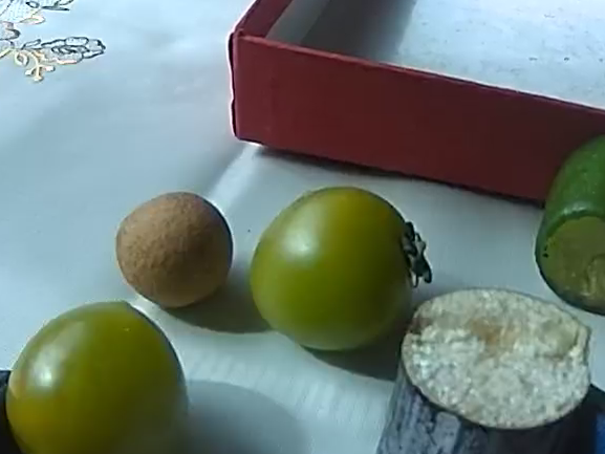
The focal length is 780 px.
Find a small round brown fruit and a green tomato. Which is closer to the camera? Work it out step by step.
Small round brown fruit: pixel (174, 242), depth: about 16.5 cm
Green tomato: pixel (99, 398), depth: about 12.0 cm
Comparison: 12.0 < 16.5
Closer: green tomato
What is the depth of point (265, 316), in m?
0.163
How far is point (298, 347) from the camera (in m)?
0.166
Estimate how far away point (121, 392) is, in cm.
12.2
